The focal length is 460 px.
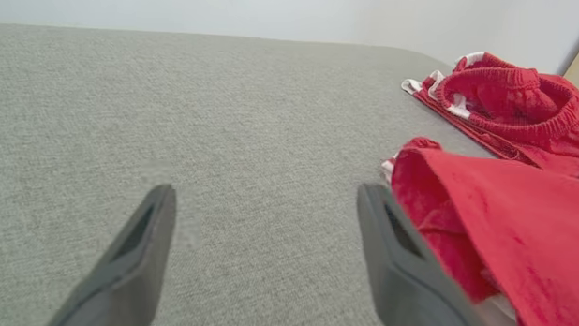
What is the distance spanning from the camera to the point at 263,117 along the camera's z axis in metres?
0.301

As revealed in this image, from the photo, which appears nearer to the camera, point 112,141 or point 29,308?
point 29,308

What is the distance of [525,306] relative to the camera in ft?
0.551

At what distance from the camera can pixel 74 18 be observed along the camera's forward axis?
48.1 centimetres

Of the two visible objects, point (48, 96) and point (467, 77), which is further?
point (467, 77)

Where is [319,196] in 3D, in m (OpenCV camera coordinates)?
(0.016, 0.019, 0.253)

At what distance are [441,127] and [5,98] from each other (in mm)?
308

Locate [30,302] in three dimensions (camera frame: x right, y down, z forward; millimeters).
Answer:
(-86, 46, 142)

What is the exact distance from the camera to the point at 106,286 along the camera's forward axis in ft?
0.243

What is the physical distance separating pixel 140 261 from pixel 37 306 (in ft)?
0.290

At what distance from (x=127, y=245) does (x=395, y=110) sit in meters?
0.327

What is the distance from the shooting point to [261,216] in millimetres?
223

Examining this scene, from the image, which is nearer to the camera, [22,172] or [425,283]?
[425,283]

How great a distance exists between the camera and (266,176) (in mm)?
251

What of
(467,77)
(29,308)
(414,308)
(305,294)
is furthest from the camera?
(467,77)

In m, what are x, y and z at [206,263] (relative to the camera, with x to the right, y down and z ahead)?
(-0.035, 0.043, 0.186)

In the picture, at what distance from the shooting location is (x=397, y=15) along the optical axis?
710 millimetres

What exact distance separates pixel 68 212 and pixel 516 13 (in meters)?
0.852

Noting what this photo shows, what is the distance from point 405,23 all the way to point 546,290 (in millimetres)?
614

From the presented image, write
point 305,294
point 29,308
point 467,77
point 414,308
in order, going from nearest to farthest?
point 414,308 → point 29,308 → point 305,294 → point 467,77

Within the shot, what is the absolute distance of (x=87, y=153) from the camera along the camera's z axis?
21.5cm

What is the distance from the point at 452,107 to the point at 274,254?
23.1 centimetres

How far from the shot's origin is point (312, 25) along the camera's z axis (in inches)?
25.57
